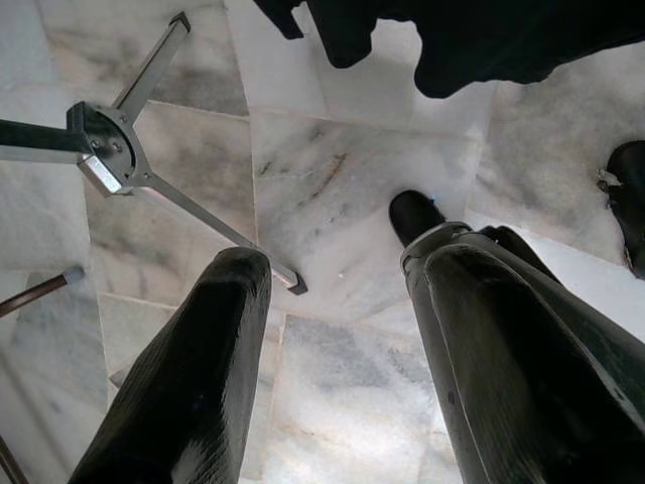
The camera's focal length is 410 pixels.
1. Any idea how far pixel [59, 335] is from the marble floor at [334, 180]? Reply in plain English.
The distance is about 0.633 m.
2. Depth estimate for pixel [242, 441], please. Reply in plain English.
About 0.078 m.
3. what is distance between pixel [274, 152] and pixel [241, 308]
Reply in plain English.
I get 0.611 m.
